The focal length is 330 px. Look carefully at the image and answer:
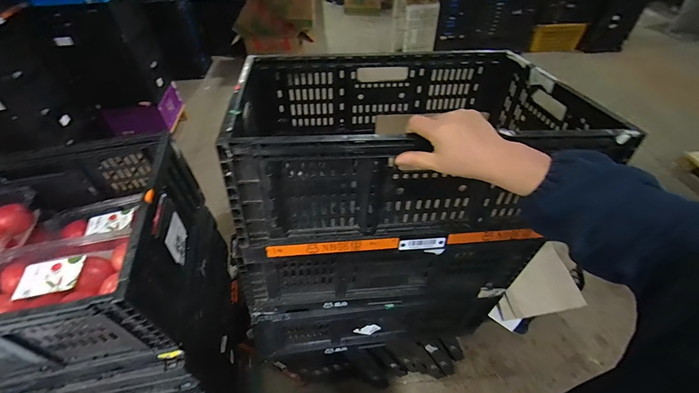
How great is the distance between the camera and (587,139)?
47.6cm

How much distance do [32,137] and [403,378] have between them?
2.312 metres

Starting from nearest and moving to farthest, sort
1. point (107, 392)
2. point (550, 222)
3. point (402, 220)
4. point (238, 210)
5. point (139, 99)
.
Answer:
point (550, 222), point (238, 210), point (402, 220), point (107, 392), point (139, 99)

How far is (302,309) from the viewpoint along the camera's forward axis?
724mm

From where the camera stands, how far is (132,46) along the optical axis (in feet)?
7.047

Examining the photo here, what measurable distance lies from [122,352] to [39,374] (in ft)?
0.433

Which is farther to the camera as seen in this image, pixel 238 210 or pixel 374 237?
pixel 374 237

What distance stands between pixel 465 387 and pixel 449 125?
4.507 ft

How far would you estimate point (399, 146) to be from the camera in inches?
17.05

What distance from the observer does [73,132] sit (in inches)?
81.58

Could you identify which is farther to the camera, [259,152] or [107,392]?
[107,392]

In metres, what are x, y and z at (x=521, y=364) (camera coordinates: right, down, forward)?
(0.771, 0.754, 1.490)

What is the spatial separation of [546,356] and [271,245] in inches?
61.12

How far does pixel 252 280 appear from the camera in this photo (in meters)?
0.634

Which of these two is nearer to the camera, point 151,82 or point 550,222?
point 550,222

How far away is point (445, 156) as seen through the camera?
41.2 centimetres

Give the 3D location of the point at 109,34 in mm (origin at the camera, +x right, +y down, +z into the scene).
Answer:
(-1466, -991, 2024)

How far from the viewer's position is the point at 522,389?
1.441 m

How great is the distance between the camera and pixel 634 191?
14.09 inches

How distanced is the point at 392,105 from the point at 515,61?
0.283m

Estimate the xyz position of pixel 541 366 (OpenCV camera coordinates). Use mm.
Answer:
(864, 765, 1491)

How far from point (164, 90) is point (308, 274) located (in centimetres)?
246.8

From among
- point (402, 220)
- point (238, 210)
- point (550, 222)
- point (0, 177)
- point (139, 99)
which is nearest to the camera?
point (550, 222)
